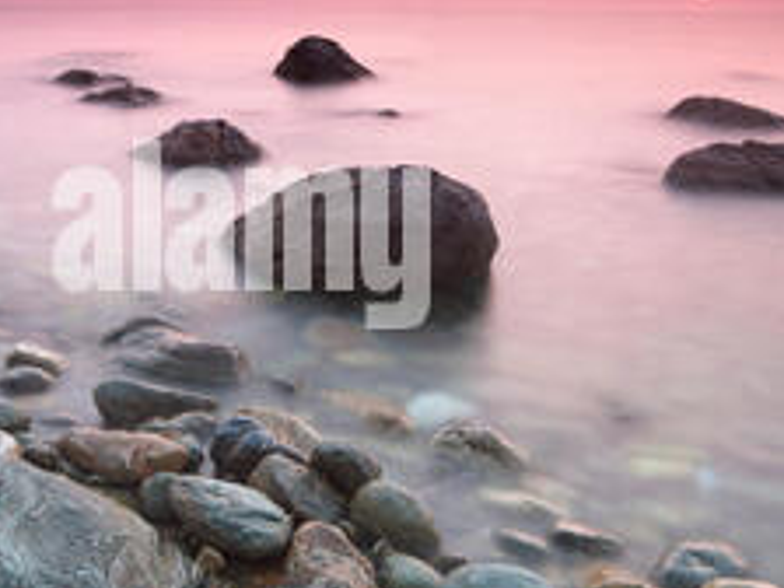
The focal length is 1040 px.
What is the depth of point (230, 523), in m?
2.760
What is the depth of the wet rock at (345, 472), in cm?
308.6
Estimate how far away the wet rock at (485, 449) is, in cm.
368.7
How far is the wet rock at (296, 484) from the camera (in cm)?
303.3
